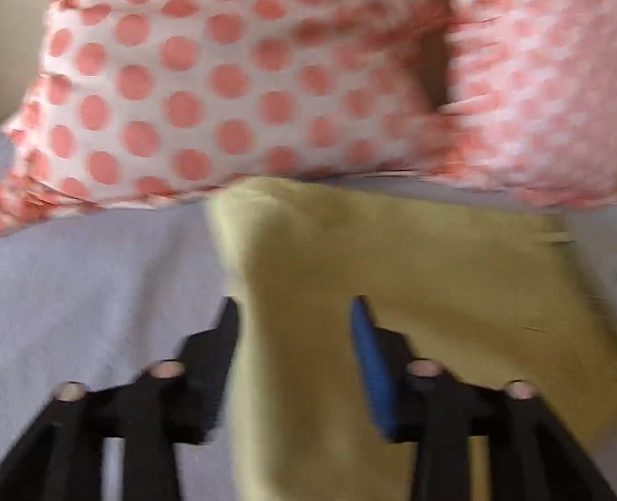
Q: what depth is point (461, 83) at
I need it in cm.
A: 37.2cm.
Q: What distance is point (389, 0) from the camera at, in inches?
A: 10.9in.
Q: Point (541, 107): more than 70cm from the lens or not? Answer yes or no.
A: No.
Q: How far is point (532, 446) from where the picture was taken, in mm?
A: 50mm.
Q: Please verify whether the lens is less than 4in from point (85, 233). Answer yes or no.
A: No.
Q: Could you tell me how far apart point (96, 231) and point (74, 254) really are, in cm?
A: 2.7cm.
